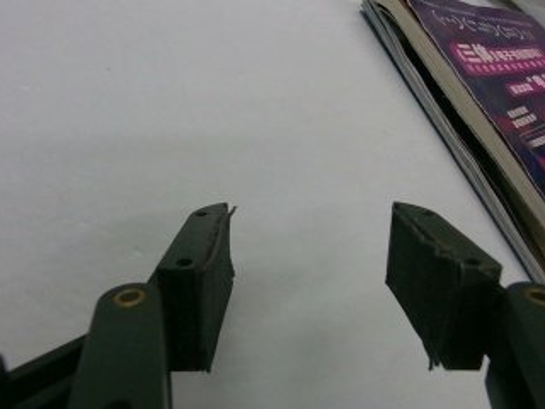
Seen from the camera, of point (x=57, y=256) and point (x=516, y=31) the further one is point (x=516, y=31).
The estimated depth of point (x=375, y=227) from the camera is 157 millimetres.
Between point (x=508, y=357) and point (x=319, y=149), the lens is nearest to point (x=508, y=357).
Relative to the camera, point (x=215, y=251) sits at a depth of 79 millimetres.
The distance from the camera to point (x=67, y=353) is 62 millimetres.
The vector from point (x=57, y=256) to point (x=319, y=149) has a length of 113 millimetres.
